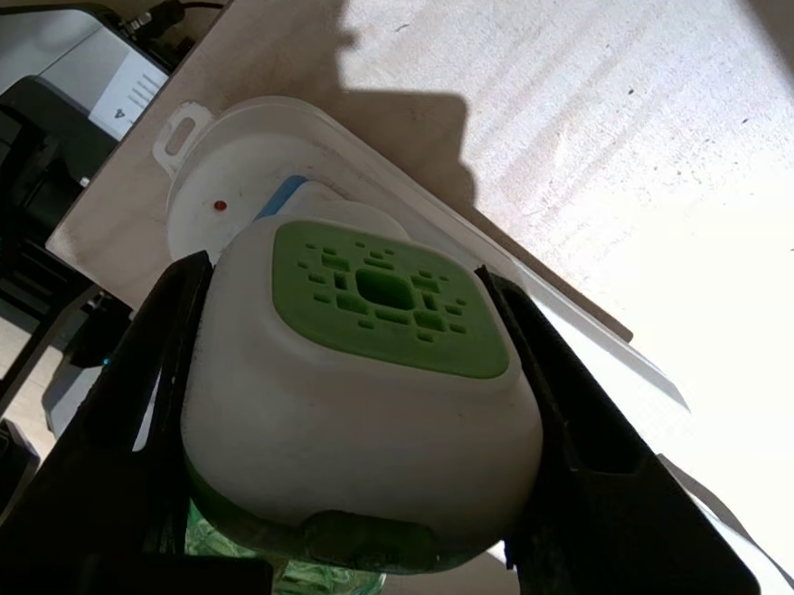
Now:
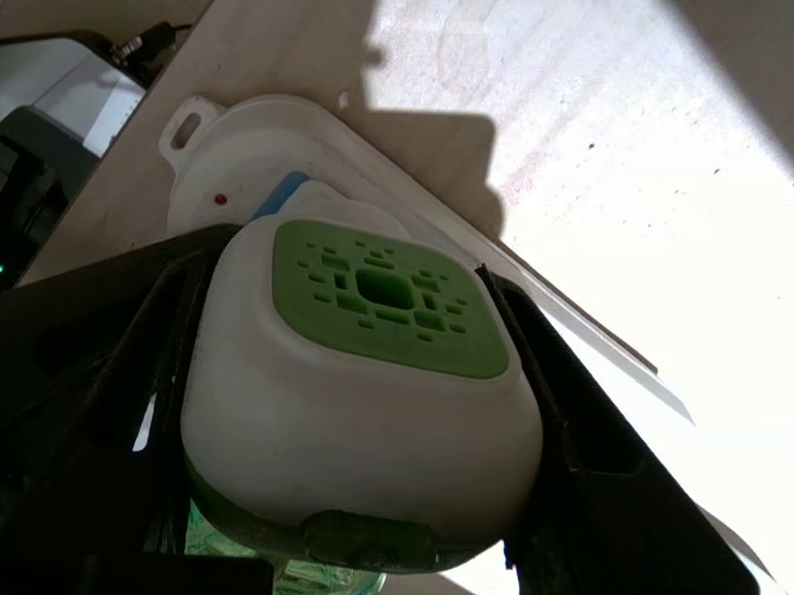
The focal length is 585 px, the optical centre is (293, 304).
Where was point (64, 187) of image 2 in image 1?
[68, 163]
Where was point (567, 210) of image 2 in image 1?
[600, 156]
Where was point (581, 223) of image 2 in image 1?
[613, 170]
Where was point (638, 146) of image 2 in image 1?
[671, 94]
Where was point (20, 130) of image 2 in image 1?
[25, 101]
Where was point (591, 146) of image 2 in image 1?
[628, 92]
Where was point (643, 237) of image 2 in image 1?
[670, 185]
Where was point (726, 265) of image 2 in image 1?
[746, 216]
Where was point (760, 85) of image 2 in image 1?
[791, 37]
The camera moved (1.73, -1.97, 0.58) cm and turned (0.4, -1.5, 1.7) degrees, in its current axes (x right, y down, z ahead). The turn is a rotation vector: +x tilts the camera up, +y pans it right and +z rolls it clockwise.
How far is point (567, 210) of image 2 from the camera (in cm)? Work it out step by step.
Match in image 1: (600, 156)
Lens distortion: small
With the camera's turn undone = (600, 156) rotated by (-0.4, 1.5, -1.7) degrees = (615, 149)
Parallax in y = 149 - 210 = -61 px
Pixels from centre = 149 - 304 = -155 px
Depth = (focal length × move down - pixels from centre × move ahead) / parallax = (585 × (-1.97) - (-155) × 0.58) / (-61) = (-1152.45 - (-89.9)) / (-61) = -1062.55 / (-61) = 17.4 cm
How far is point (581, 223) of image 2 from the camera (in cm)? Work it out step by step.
Match in image 1: (613, 170)
Lens distortion: small
With the camera's turn undone = (613, 170) rotated by (-0.4, 1.5, -1.7) degrees = (628, 163)
Parallax in y = 163 - 223 = -60 px
Pixels from centre = 163 - 304 = -141 px
Depth = (focal length × move down - pixels from centre × move ahead) / parallax = (585 × (-1.97) - (-141) × 0.58) / (-60) = (-1152.45 - (-81.78)) / (-60) = -1070.67 / (-60) = 17.8 cm
